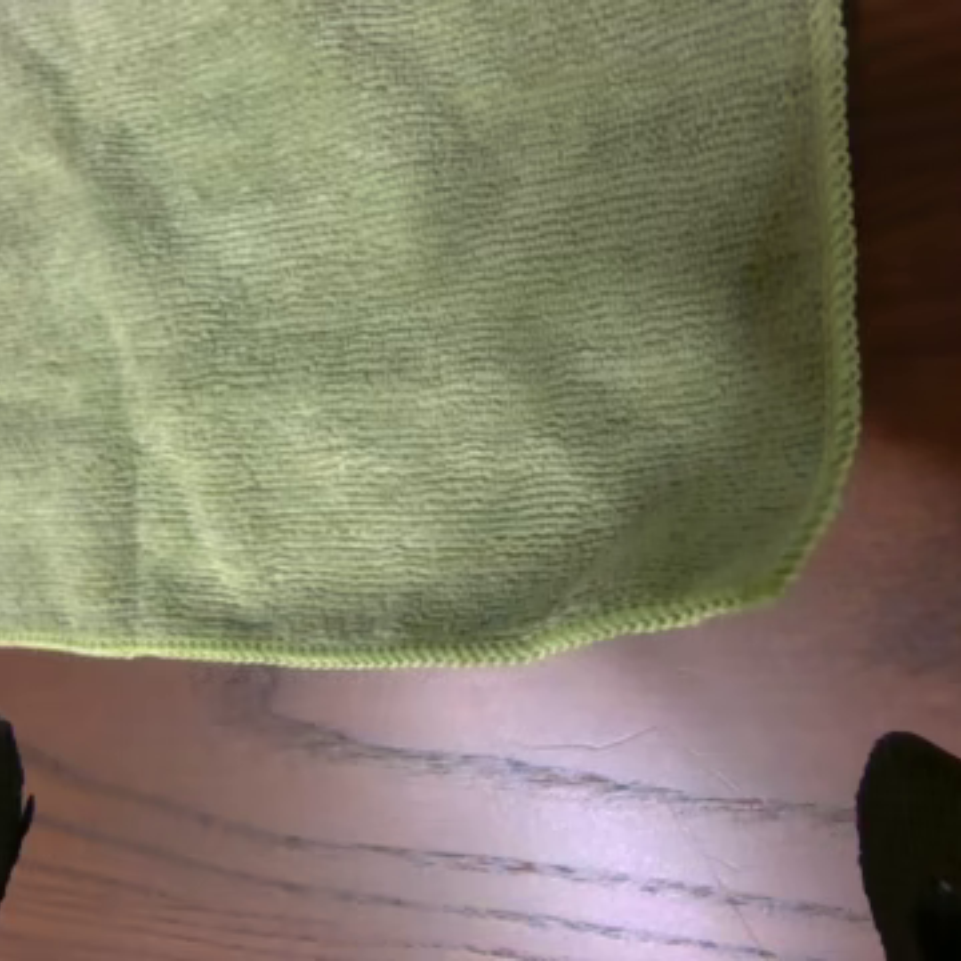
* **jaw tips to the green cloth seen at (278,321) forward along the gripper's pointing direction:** 0.10 m.
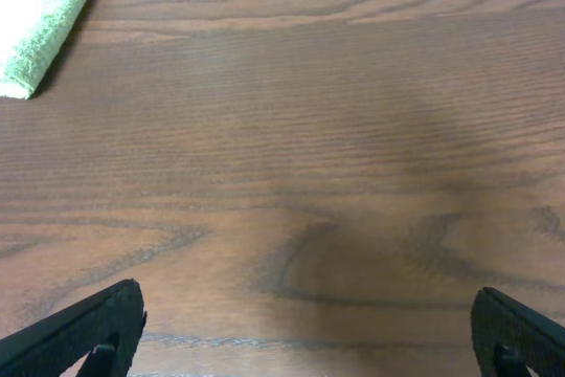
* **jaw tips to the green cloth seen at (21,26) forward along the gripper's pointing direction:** 0.23 m.
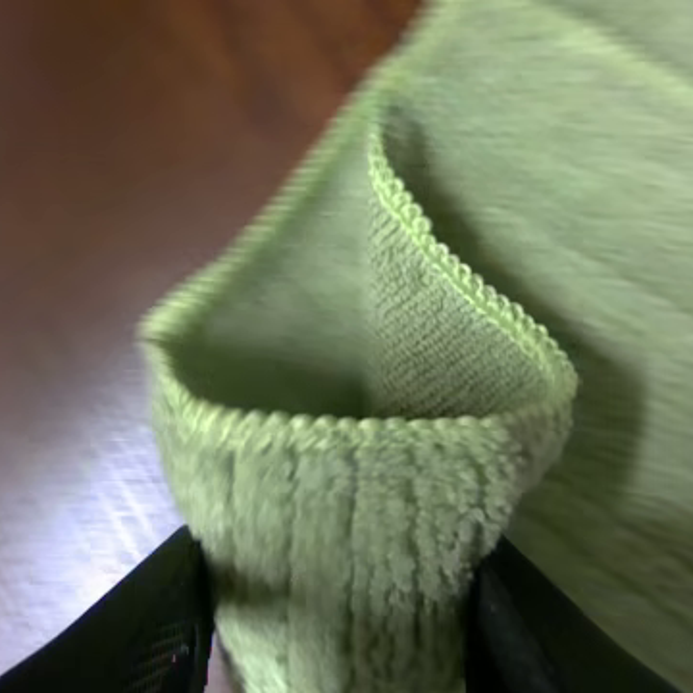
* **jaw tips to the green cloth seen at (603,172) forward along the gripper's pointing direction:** 0.05 m.
